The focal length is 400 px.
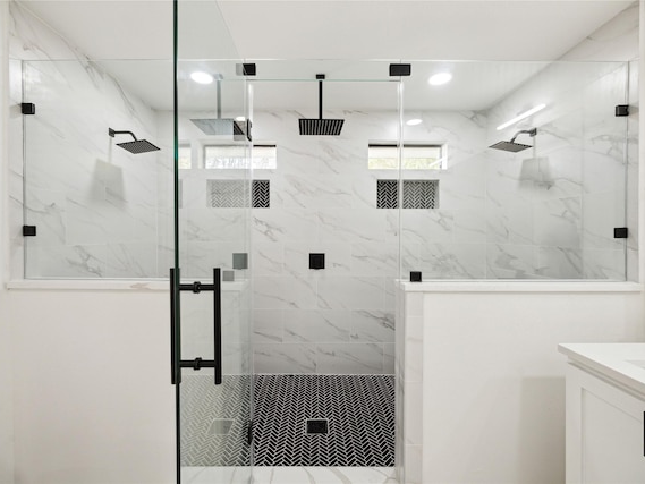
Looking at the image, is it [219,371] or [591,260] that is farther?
[591,260]

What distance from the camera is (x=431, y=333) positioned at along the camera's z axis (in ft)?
6.11

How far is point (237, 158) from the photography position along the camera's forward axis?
169cm

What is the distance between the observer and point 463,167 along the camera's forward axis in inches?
75.0

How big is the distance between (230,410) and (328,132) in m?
1.87

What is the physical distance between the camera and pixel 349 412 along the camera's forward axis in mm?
2712

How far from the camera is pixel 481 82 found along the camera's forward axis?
1.90 meters

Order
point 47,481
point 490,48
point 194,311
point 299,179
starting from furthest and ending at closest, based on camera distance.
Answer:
point 299,179 → point 490,48 → point 47,481 → point 194,311

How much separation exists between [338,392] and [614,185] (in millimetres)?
2167

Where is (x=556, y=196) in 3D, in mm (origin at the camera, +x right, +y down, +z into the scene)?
(1101, -214, 1926)

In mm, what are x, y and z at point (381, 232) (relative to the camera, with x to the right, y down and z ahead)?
(473, -73, 3249)

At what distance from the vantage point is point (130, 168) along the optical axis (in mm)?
1915

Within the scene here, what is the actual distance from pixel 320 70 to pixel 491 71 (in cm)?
85

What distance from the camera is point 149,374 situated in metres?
1.79

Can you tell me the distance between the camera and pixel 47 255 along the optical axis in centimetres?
186

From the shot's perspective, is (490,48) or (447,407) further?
(490,48)

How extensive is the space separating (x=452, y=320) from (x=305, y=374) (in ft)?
5.82

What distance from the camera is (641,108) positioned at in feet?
6.09

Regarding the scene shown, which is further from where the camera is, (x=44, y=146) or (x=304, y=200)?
(x=304, y=200)

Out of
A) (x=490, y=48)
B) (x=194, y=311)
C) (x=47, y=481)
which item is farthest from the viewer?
(x=490, y=48)

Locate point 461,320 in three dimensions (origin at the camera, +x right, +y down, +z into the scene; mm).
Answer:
(641, 360, 1868)

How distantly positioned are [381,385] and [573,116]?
7.24 feet

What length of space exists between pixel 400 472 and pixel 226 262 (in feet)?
4.50
